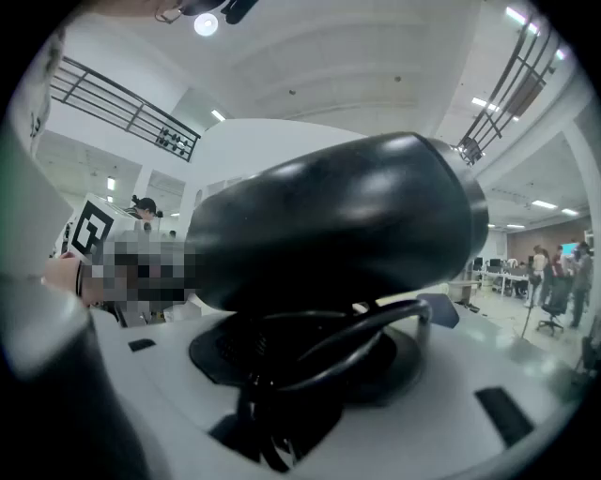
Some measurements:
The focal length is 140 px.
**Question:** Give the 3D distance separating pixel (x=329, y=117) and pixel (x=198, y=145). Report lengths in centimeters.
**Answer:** 359.5 centimeters

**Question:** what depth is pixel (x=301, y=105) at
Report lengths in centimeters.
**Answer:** 311.6 centimeters

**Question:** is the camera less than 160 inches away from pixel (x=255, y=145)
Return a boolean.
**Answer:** True

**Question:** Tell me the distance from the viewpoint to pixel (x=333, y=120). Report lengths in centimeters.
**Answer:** 339.9 centimeters

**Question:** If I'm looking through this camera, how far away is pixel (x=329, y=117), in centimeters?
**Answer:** 345.4 centimeters

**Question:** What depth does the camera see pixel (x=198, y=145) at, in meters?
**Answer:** 2.340 meters

